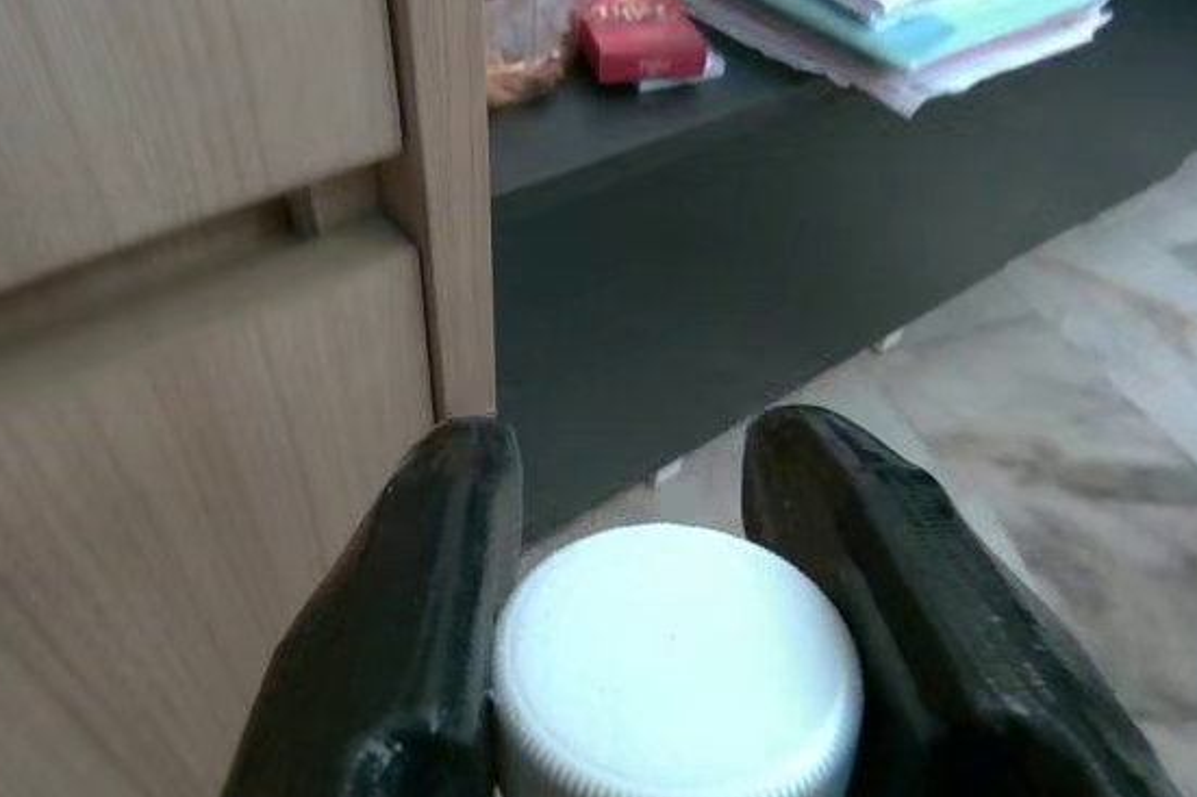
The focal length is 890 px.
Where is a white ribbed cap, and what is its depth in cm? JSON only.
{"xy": [678, 674], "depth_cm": 6.4}
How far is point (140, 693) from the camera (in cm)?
21.5
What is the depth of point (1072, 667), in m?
0.058
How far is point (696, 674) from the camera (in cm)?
6.4
